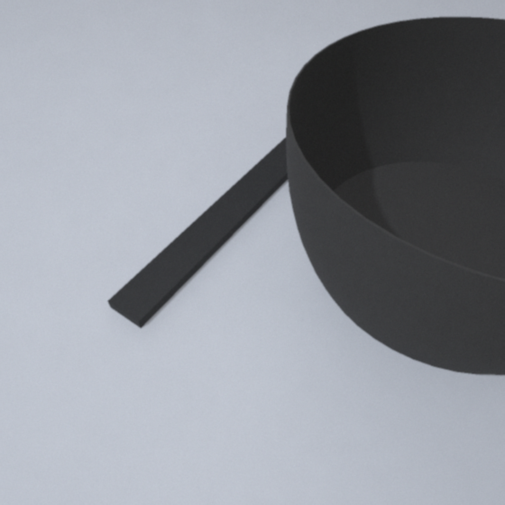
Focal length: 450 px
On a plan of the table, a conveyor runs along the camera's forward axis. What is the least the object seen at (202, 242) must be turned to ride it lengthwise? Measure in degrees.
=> 37
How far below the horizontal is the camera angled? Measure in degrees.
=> 50
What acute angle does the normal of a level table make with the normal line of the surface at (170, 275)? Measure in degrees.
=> 0
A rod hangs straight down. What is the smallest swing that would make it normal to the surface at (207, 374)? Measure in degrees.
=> 0
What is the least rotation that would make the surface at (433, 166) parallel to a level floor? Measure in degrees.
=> 2
